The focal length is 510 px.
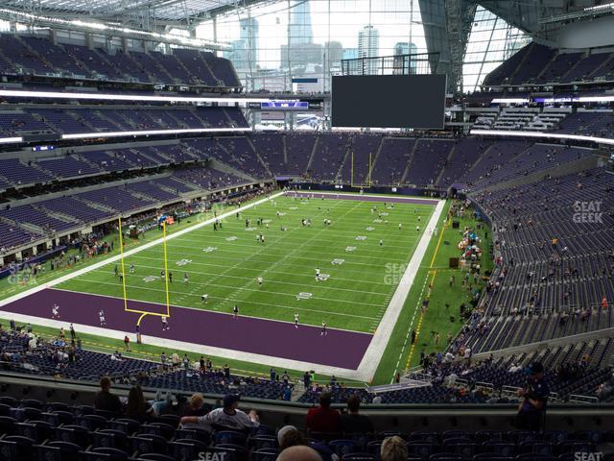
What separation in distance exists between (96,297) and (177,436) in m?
24.1

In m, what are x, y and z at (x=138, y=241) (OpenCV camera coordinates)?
(-13.18, 0.86, 39.97)

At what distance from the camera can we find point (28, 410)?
7.39 m

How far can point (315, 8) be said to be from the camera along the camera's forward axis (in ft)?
250

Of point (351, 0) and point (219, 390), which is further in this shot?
point (351, 0)

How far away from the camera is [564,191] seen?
1651 inches

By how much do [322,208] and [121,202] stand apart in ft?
63.7

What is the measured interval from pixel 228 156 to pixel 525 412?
210 feet

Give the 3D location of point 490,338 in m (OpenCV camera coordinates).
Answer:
(7.70, 4.52, 21.41)

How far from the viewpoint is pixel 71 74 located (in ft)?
172

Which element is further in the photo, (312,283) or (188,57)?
(188,57)

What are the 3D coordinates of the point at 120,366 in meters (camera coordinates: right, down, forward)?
(-6.93, 5.04, 18.97)

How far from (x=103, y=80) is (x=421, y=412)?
57.0m

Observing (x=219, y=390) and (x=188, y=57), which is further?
(x=188, y=57)

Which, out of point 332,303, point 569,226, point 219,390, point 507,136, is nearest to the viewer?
point 219,390

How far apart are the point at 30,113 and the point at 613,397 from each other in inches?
2014

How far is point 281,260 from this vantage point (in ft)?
114

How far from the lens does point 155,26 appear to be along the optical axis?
2450 inches

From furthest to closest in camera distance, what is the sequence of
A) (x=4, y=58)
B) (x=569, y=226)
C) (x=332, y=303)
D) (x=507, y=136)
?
(x=507, y=136) → (x=4, y=58) → (x=569, y=226) → (x=332, y=303)

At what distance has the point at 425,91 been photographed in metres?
62.2

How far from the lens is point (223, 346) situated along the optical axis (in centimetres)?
2269

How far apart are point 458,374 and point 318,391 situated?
16.4 ft

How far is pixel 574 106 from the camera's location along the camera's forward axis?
58.8 metres
